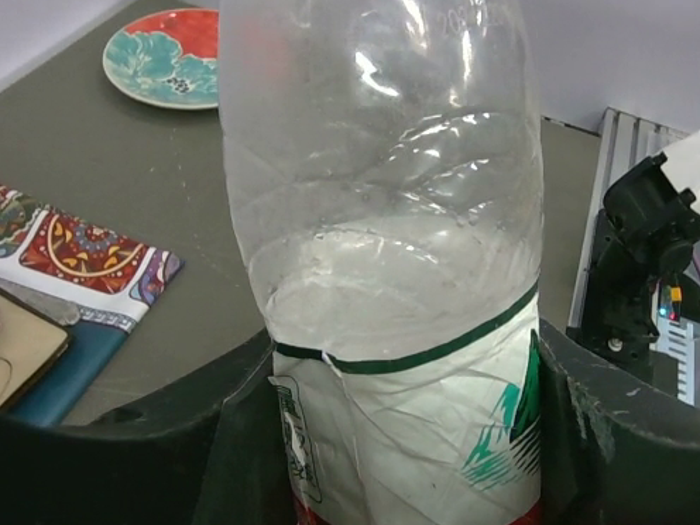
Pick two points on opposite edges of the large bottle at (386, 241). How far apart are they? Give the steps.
Actual size ≈ 5.4 cm
Endpoints: (239, 241), (541, 241)
Size in pixels = 541 - 239 = 302 px
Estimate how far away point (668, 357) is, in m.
0.540
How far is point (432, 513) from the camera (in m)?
0.089
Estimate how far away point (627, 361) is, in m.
0.524
